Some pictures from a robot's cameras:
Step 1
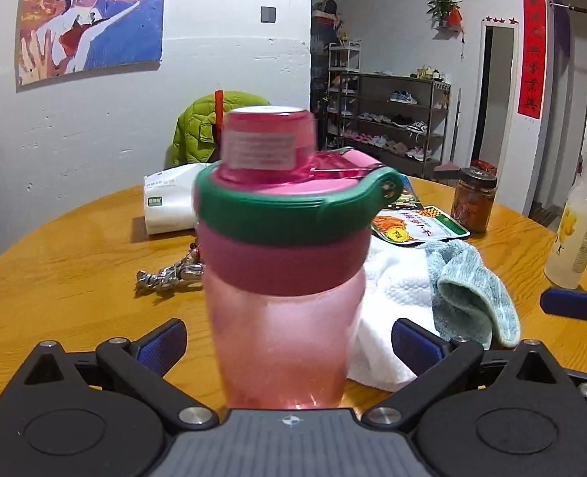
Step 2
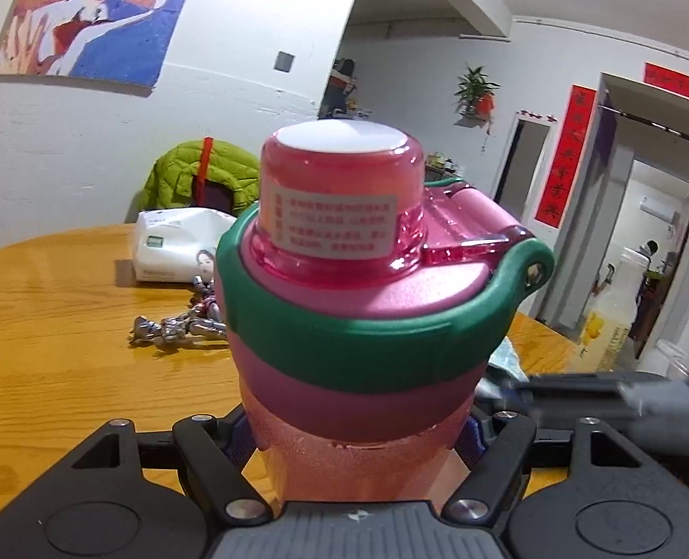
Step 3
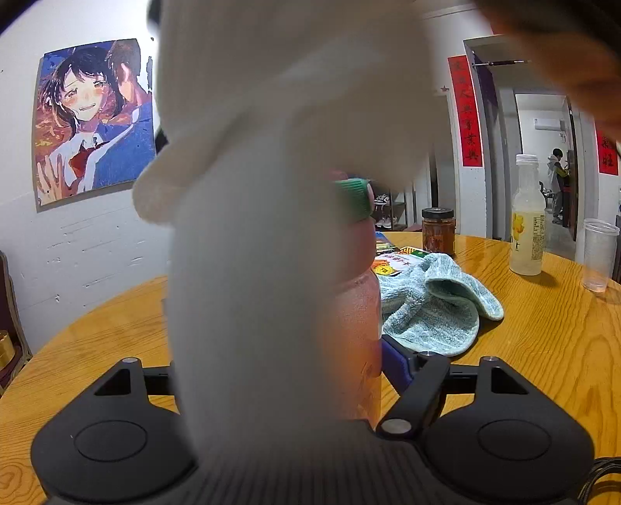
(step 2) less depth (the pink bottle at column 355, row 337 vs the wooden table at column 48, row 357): pink bottle
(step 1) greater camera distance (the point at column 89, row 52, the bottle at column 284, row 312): point at column 89, row 52
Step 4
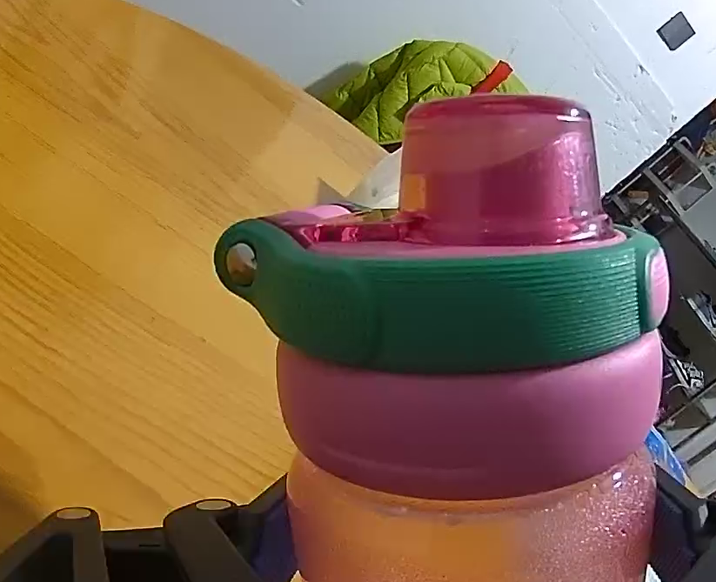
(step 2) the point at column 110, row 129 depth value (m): 1.20
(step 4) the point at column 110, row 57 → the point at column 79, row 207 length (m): 0.15
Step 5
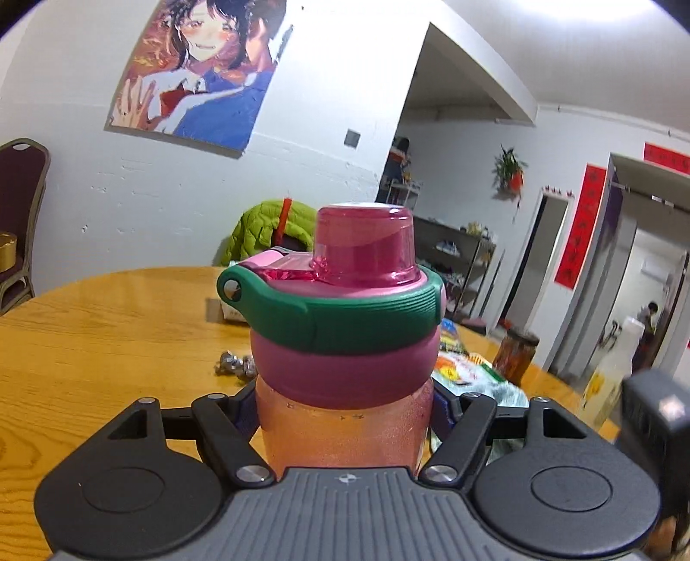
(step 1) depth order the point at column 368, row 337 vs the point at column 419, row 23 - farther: point at column 419, row 23
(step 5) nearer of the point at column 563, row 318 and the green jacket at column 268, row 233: green jacket at column 268, row 233
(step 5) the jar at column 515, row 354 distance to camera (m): 0.52
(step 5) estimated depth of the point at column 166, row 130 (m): 1.13
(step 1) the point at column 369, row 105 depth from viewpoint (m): 3.07
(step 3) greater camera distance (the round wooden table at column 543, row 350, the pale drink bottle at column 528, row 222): pale drink bottle
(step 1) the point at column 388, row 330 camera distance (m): 0.21
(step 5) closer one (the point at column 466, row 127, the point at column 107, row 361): point at column 107, row 361
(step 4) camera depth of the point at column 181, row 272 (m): 0.27
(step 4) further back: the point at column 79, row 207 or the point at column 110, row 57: point at column 110, row 57
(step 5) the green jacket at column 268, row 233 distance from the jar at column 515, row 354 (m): 1.20
